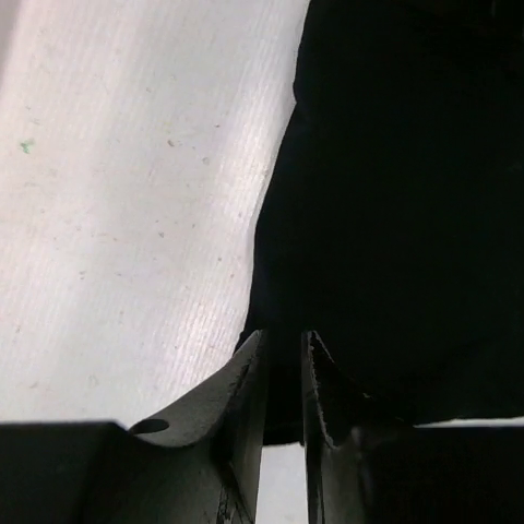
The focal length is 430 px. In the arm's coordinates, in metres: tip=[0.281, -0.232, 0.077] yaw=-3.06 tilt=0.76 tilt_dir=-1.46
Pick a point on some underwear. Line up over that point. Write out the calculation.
Underwear: pixel (456, 218)
Going straight down, the gripper lands at: (294, 307)
Offset right in the picture ≈ 0.077 m
Offset up in the picture ≈ 0.043 m
Picture right, in the arm's axes = (cos(yaw), sin(yaw)) = (cos(-3.06), sin(-3.06)) = (-0.997, -0.082)
Picture up, in the arm's axes = (-sin(yaw), cos(yaw)) = (0.082, -0.997)
Move = offset right × picture right + offset up × picture up = 0.077 × (-0.997, -0.082) + 0.043 × (0.082, -0.997) = (-0.073, -0.049) m
Target = tip + move = (0.281, -0.232) + (-0.073, -0.049) = (0.208, -0.281) m
Length of the move = √((-0.073)² + (-0.049)²) = 0.088 m
Lined up already (within 0.02 m)? 0.088 ≥ 0.02, so no
